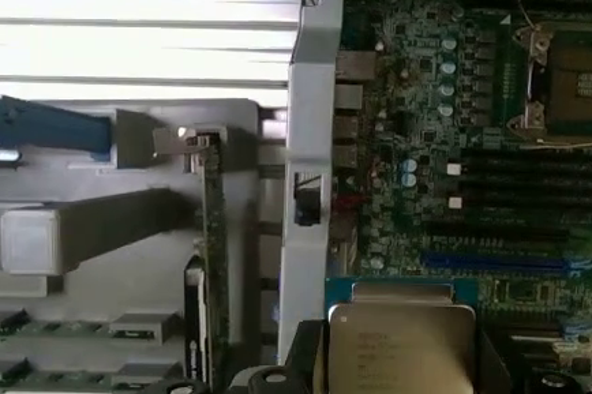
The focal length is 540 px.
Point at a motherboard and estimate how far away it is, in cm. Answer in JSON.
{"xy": [565, 138], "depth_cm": 34.2}
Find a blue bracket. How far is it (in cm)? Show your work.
Pixel: (10, 122)
Edges: (19, 146), (24, 102)
Size in the image = sqrt((24 - 19)^2 + (146 - 102)^2) = 44 px
True size: about 2.1 cm
Depth = focal length * true size / size in the image = 540 * 2.1 / 44 = 25.8 cm
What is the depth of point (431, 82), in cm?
34.4
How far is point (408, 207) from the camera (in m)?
0.350
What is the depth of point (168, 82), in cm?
37.2
